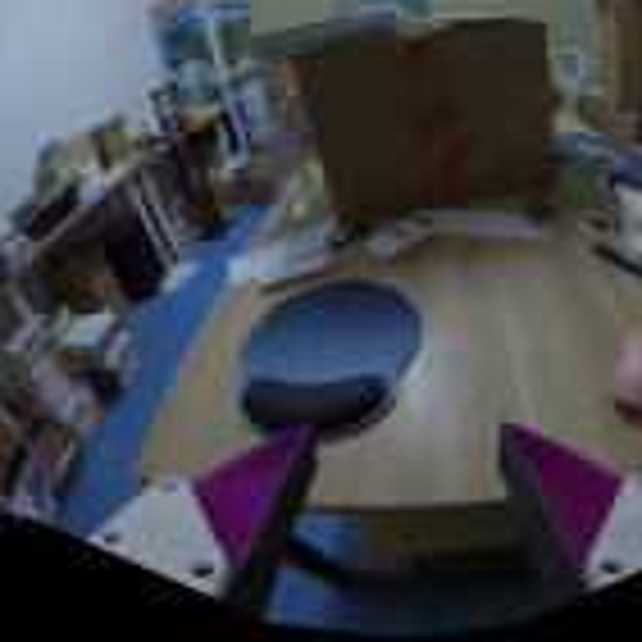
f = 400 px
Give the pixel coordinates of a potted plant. Can't see any potted plant.
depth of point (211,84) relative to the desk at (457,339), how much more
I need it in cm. 262.5 cm.
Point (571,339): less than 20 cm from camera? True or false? False.
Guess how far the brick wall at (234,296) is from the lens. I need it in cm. Not in frame.
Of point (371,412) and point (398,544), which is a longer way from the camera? Point (398,544).
